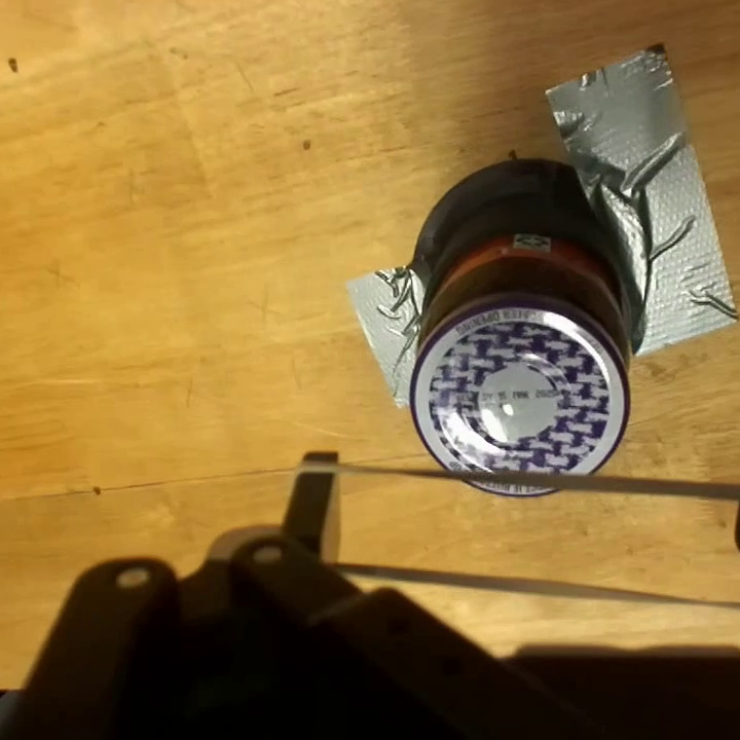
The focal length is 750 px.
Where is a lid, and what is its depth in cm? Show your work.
Pixel: (521, 381)
Edges: (412, 379), (627, 386)
Size in the image = √((627 − 412)² + (386 − 379)²) = 215 px
Real size ≈ 6.5 cm
Depth = focal length × real size ÷ size in the image = 750 × 6.5 ÷ 215 = 22.7 cm
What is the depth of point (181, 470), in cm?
43.1
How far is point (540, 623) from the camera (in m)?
0.430
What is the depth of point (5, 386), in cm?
43.0
